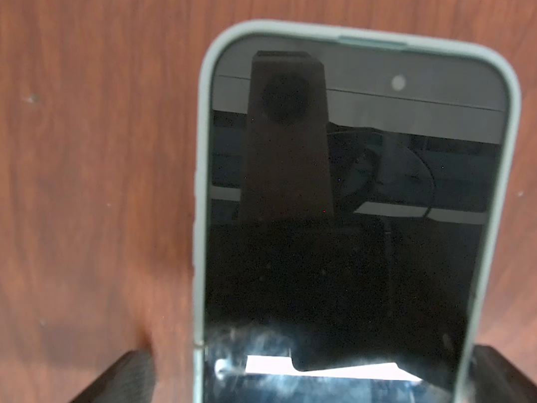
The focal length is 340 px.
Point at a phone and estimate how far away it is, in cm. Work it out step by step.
Pixel: (357, 128)
Opposite edges: (193, 238), (493, 249)
Apparent size = √((493 − 193)² + (249 − 238)²) = 300 px
True size ≈ 8.2 cm
Depth = focal length × true size ÷ apparent size = 340 × 8.2 ÷ 300 = 9.3 cm
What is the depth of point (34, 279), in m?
0.09
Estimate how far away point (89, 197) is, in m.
0.09
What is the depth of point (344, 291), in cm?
9.2
